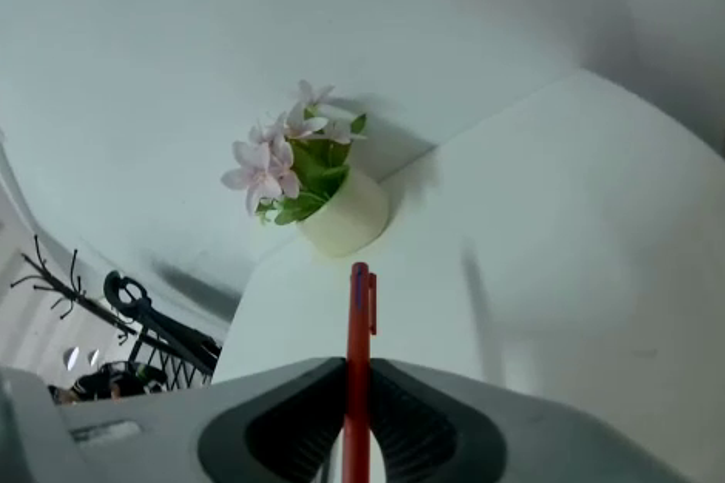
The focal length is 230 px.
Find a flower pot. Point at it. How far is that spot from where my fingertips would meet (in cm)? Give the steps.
Where the fingertips would meet: at (343, 350), depth ≈ 10.7 cm
Flower pot: at (337, 202), depth ≈ 27.2 cm
Forward = object depth - fingertip depth = 27.2 - 10.7 = 16.5 cm
Right of the fingertips ≈ -1.8 cm
Down from the fingertips ≈ -9.8 cm
Total distance = sqrt(forward^2 + right^2 + down^2) = sqrt(16.5^2 + (-1.8)^2 + (-9.8)^2) = 19.3 cm
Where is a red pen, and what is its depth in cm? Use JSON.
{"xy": [355, 400], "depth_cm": 9.7}
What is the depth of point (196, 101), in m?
0.310
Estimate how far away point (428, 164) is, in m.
0.314
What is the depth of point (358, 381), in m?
0.100
